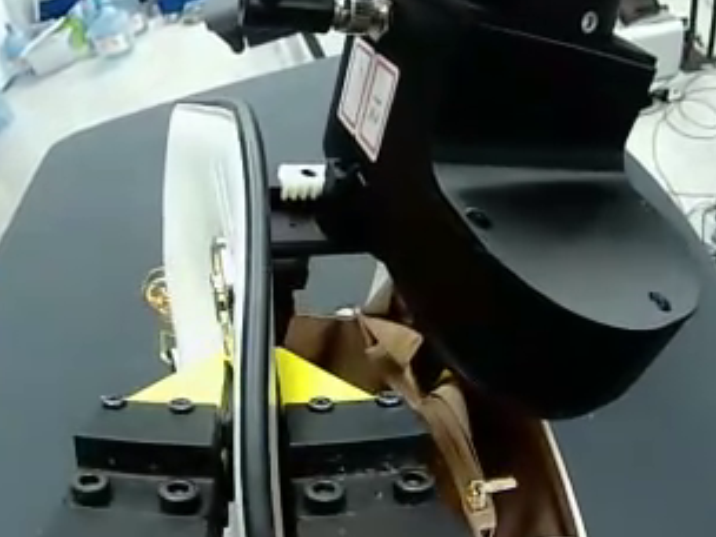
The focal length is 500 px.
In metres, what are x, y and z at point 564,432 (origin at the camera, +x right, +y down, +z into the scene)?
(0.135, 0.108, 0.290)

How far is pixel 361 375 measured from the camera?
0.908 ft

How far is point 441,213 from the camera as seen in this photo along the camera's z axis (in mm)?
106

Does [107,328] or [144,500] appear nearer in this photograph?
[144,500]

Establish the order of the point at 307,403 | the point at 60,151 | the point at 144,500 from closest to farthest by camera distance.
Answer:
the point at 144,500 → the point at 307,403 → the point at 60,151

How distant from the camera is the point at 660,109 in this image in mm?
1620

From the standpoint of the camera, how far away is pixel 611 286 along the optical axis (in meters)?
0.095

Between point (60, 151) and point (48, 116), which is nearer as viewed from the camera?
point (60, 151)

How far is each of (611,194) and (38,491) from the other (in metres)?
0.393

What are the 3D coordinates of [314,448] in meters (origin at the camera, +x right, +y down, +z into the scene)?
(-0.006, 0.031, 0.082)

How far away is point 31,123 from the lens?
2.614m

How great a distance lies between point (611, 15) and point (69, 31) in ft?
13.402

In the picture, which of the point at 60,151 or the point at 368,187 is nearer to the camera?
the point at 368,187

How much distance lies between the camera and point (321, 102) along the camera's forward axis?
59.7 centimetres

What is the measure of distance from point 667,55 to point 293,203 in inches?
77.08

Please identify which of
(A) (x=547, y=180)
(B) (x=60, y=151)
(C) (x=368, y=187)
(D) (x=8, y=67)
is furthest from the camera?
(D) (x=8, y=67)

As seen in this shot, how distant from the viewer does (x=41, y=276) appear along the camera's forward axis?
45.6 cm

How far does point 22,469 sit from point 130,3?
155.86 inches

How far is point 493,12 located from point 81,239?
1.698 ft

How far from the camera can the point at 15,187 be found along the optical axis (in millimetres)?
2114

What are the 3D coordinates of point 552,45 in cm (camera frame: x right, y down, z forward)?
(4.6, -4.7, 9.9)

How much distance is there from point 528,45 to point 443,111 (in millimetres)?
25

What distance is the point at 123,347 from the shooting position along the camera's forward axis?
0.383 metres
